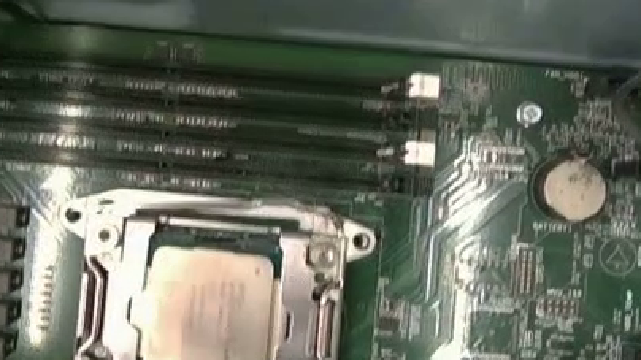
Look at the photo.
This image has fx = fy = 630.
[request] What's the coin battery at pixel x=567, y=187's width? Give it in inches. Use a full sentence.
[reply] For the coin battery at pixel x=567, y=187, the width is 0.9 in.
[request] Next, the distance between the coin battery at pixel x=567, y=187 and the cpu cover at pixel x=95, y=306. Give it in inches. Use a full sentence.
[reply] Taking depth into account, the coin battery at pixel x=567, y=187 and the cpu cover at pixel x=95, y=306 are 6.1 in apart.
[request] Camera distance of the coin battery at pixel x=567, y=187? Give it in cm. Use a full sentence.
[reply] The camera is separated from the coin battery at pixel x=567, y=187 by 19.9 cm.
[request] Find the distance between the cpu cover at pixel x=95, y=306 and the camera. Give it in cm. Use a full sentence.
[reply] In this image, the depth of the cpu cover at pixel x=95, y=306 is roughly 20.0 cm.
